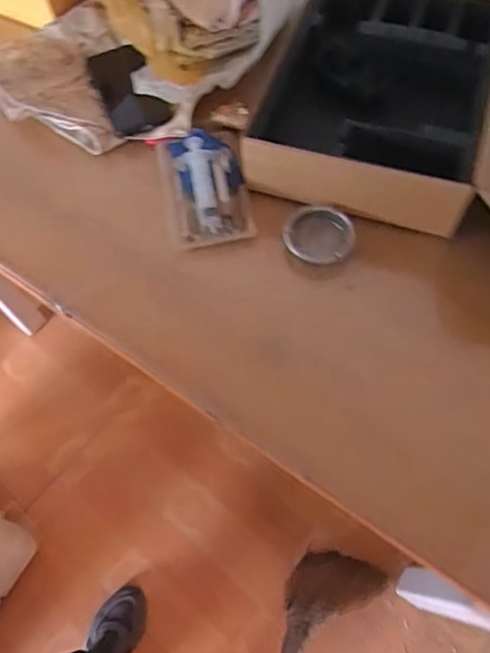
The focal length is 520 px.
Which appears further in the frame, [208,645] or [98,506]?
[98,506]

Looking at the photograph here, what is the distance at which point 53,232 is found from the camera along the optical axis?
8.531 feet

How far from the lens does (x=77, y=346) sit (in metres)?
1.332

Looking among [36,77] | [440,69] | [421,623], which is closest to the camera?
[440,69]

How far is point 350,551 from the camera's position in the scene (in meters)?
1.110

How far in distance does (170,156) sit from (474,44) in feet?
1.319

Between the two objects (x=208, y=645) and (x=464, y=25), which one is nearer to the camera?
(x=464, y=25)

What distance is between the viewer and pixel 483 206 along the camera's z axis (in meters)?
0.559

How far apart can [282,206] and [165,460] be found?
2.681 feet

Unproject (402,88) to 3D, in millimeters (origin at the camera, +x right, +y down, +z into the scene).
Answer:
(201, -304, 668)

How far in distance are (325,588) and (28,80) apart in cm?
103.0

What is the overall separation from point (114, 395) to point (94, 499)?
0.250m

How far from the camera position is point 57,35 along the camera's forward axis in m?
0.763

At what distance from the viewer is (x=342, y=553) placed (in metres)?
1.113

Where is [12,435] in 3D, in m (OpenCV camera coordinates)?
(-0.579, 0.272, 1.289)

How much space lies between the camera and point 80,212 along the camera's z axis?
2.567 m

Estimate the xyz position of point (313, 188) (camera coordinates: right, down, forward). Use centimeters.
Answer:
(8.0, -16.2, 61.2)

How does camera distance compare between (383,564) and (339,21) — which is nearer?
(339,21)

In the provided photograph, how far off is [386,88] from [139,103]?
51.3 cm

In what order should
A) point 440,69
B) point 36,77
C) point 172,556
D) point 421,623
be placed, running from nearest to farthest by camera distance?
point 440,69 < point 36,77 < point 421,623 < point 172,556

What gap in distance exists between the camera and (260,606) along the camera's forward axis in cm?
110.5

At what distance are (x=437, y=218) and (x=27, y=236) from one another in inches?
97.49

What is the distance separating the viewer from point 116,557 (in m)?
1.176
